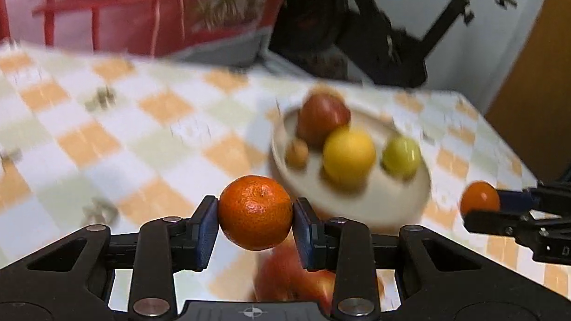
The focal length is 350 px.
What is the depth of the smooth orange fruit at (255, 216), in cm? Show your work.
Actual span ≈ 3.3 cm
Edge pixels: (255, 175), (255, 250)
Span in pixels = 250 − 175 = 75 px
Distance = focal length × actual span ÷ span in pixels = 350 × 3.3 ÷ 75 = 15.4 cm
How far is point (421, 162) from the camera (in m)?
0.395
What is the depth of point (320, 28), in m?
1.393
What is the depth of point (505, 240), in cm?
34.2
